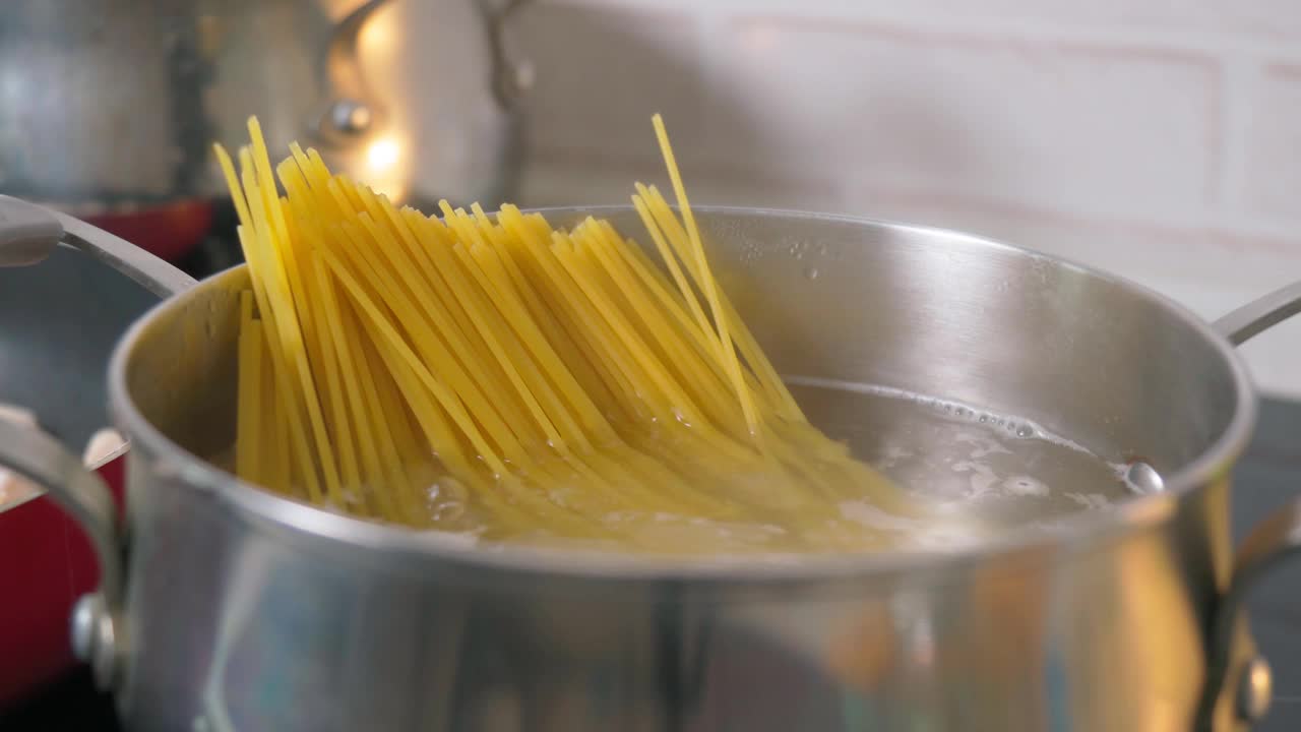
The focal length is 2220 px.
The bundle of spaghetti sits 54.6 cm from the camera.
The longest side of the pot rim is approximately 19.6 cm.
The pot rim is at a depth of 38.8 cm.
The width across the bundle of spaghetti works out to 11.0 cm.
